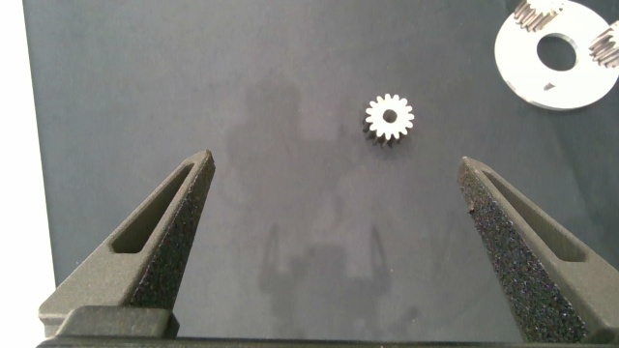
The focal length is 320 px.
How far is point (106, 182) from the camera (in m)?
0.353
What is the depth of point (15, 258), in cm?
33.8
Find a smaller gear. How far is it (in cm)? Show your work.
Position in the image: (388, 121)
Opposite edges: (386, 144), (391, 96)
Apparent size = √((391 - 386)² + (144 - 96)²) = 48 px
Actual size ≈ 5.2 cm
Distance from the camera = focal length × actual size / apparent size = 320 × 5.2 / 48 = 34.7 cm
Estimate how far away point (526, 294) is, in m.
0.084
